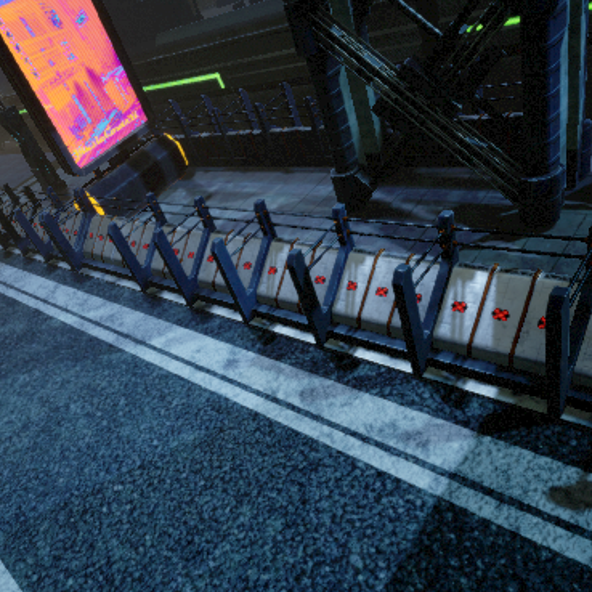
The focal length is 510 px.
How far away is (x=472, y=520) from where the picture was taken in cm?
410

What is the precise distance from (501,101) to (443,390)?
5603mm

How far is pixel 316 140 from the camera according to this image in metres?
9.51

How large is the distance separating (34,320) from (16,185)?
9989mm

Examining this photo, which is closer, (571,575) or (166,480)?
(571,575)

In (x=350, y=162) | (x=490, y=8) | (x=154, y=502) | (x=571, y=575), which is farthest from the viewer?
(x=350, y=162)

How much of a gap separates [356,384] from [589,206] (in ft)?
11.9

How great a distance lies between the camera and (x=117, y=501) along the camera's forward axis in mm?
5082

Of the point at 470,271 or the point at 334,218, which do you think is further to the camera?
the point at 334,218

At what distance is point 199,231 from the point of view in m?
7.69

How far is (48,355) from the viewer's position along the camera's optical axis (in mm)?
7648

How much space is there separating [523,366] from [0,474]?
5974mm

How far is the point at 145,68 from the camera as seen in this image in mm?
12675

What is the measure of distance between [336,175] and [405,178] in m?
1.35

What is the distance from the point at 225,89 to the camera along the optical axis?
11.7m

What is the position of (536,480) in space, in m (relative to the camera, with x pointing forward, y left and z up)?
(4.24, -1.82, -1.44)

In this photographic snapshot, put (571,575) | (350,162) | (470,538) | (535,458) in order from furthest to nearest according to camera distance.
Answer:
(350,162) > (535,458) > (470,538) > (571,575)

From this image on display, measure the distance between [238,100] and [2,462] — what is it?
8954mm

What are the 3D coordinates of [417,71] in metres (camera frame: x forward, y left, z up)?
(6.22, -1.31, 2.53)

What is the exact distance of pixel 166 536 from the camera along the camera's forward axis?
15.2 ft

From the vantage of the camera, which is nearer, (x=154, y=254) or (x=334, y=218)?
(x=334, y=218)

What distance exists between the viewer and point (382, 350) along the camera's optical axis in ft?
18.5

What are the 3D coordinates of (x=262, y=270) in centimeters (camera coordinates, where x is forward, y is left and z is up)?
(677, 49, 33)
